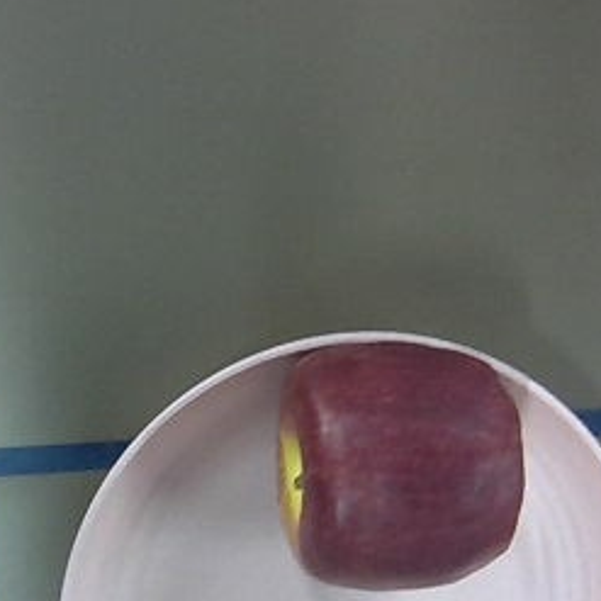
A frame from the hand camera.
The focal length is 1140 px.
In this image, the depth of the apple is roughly 32.1 cm.
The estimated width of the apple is 7.4 cm.
